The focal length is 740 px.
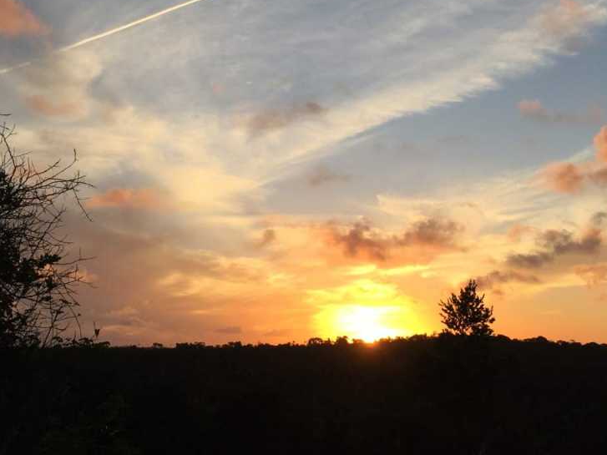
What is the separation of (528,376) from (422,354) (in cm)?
1856

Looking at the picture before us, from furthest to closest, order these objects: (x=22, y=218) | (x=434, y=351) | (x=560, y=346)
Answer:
(x=560, y=346) > (x=434, y=351) > (x=22, y=218)

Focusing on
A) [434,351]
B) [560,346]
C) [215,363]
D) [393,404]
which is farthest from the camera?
[560,346]

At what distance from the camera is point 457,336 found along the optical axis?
45635 mm

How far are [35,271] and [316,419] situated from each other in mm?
42379

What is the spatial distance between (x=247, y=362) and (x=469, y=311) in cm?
2768

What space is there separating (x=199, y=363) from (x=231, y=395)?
16082 millimetres

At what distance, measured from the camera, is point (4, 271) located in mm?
8959

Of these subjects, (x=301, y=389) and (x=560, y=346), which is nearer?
(x=301, y=389)

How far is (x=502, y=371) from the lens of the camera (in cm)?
5056

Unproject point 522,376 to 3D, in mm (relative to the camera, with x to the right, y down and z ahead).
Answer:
(17965, 12274, 60417)

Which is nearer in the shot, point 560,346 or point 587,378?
point 587,378

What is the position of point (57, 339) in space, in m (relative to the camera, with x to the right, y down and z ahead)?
(-3.30, 1.50, 9.99)

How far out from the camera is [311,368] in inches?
2597

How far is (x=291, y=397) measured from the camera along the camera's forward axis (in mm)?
54839

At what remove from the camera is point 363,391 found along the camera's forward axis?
59.9 m

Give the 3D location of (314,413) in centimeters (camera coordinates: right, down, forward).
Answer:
(77, 1291, 5140)

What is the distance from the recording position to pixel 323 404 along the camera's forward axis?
54.9 metres

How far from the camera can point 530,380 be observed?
199 feet

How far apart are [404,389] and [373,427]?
8.94 m

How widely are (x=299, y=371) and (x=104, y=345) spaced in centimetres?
5142

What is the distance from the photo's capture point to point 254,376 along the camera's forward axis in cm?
5927

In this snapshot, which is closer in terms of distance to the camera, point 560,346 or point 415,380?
point 415,380
